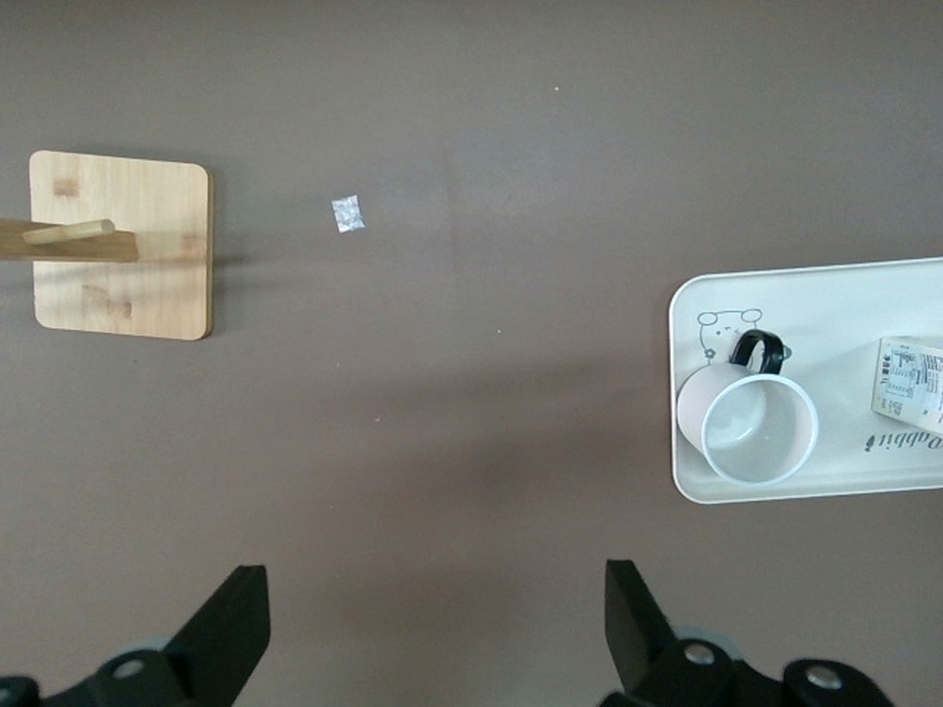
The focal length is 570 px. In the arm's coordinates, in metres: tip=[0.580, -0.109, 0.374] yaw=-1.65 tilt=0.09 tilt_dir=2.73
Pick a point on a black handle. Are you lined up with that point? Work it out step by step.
Black handle: at (774, 352)
Where the gripper would land: (476, 356)
Error right in the picture ≈ 0.244 m
Error up in the picture ≈ 0.009 m
Picture right, in the arm's axes = (cos(yaw), sin(yaw)) = (cos(-1.65), sin(-1.65)) = (-0.079, -0.997)
Picture up, in the arm's axes = (-sin(yaw), cos(yaw)) = (0.997, -0.079)
Move = error right × picture right + error up × picture up = 0.244 × (-0.079, -0.997) + 0.009 × (0.997, -0.079) = (-0.010, -0.244) m
New position = tip + move = (0.580, -0.109) + (-0.010, -0.244) = (0.570, -0.353) m
Distance to move = √((-0.010)² + (-0.244)²) = 0.244 m
Lined up (within 0.02 m)? 0.244 ≥ 0.02, so no
